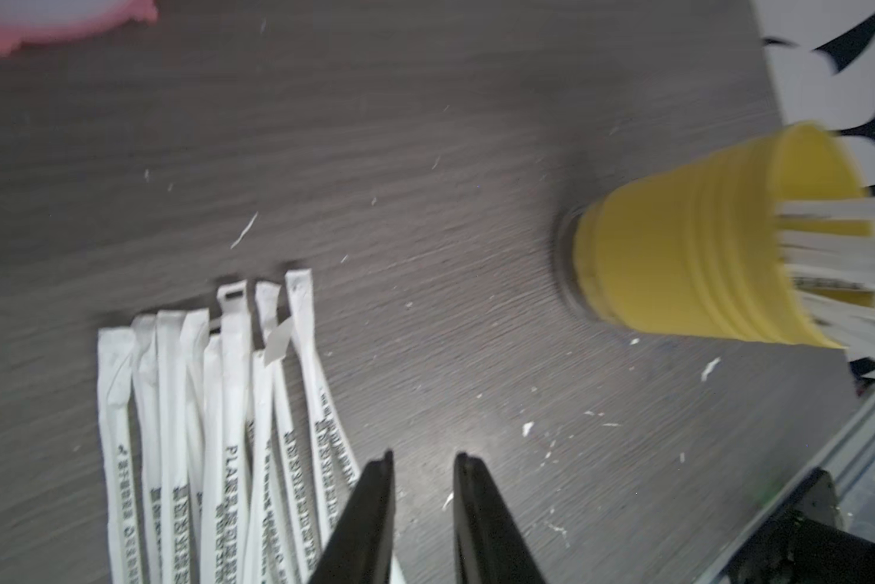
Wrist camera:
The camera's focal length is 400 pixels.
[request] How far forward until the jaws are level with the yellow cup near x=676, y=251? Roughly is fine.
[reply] 14 cm
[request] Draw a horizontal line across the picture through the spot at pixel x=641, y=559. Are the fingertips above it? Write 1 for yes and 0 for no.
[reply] 1
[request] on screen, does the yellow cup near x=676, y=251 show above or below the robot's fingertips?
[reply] above
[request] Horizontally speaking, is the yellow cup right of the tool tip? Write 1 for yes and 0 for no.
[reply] 1
